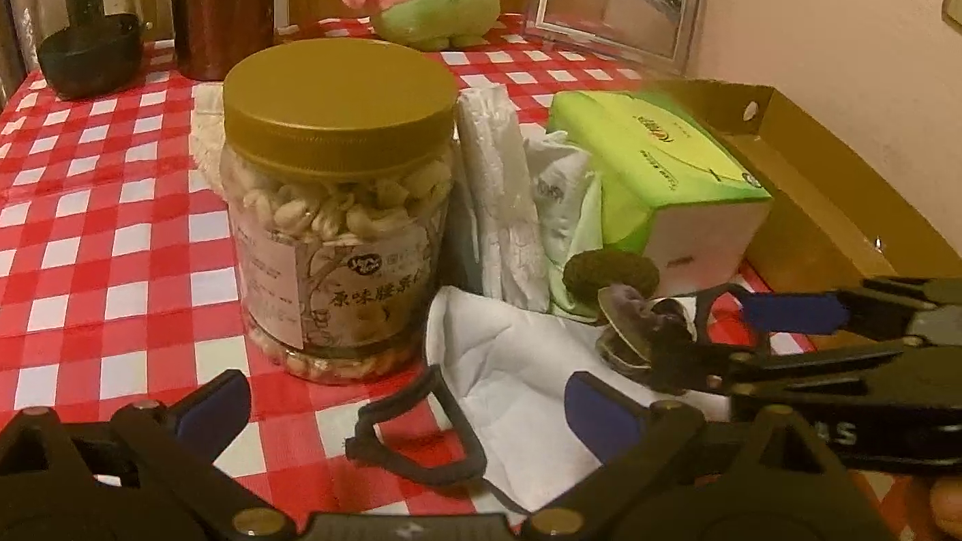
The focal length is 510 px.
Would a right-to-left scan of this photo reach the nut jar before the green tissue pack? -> no
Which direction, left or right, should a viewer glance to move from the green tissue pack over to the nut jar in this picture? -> left
